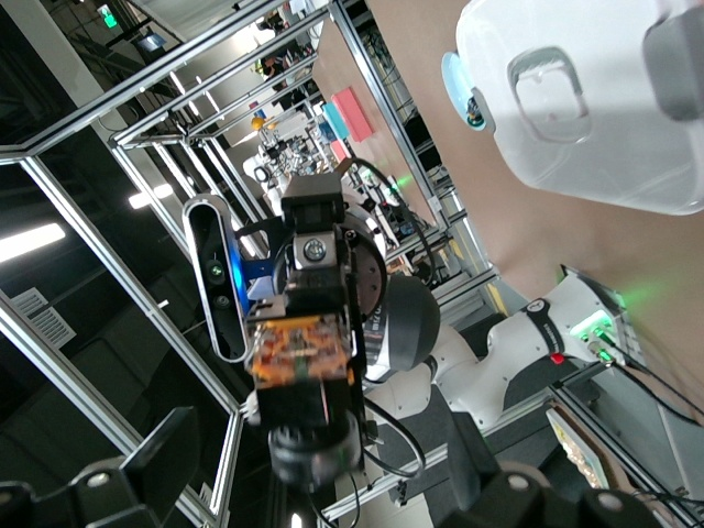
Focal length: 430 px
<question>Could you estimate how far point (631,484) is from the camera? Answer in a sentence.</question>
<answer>The distance between the lens and point (631,484) is 1.472 meters.</answer>
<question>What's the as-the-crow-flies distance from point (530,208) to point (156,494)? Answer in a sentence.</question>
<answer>From point (530,208) to point (156,494) it is 1.020 meters.</answer>
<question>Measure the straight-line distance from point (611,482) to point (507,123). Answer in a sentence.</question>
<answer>Point (507,123) lies at a distance from point (611,482) of about 1.607 meters.</answer>
